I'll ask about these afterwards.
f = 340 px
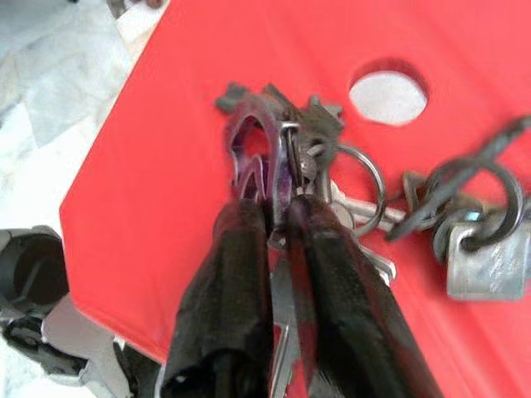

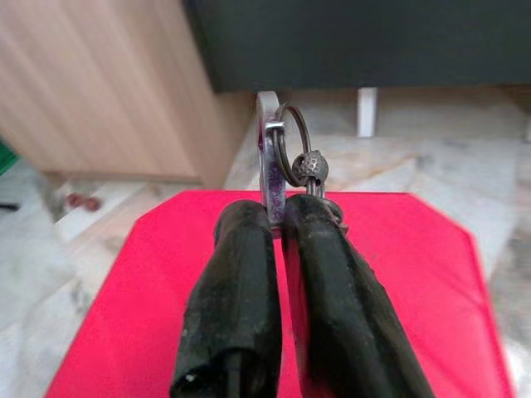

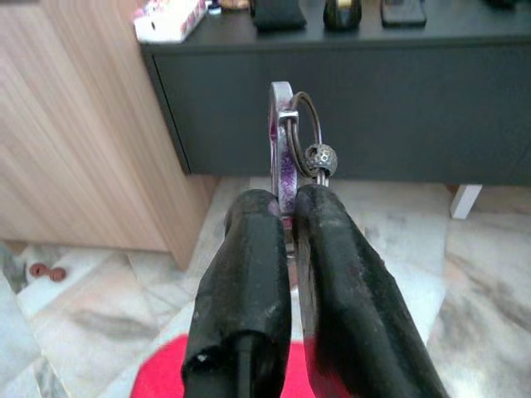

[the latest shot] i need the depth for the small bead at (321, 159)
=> Approximately 0.113 m
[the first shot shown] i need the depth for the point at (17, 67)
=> Approximately 0.937 m
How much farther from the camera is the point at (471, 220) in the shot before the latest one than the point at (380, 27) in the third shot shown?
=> 0.109 m
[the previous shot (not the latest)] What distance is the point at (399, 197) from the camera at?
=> Approximately 0.250 m
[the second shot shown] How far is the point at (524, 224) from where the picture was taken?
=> Approximately 0.683 m
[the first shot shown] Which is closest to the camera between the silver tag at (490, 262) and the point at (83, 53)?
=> The silver tag at (490, 262)
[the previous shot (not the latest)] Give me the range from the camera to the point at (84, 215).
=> Approximately 0.946 m
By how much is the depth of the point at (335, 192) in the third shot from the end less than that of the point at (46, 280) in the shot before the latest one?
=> 0.708 m
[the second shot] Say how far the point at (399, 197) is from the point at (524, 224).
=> Approximately 0.614 m
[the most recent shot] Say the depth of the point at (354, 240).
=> Approximately 0.067 m
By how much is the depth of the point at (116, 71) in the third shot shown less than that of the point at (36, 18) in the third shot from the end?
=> 0.383 m
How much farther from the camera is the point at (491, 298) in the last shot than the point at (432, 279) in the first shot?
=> 0.699 m
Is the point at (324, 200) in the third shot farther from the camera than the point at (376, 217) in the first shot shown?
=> No
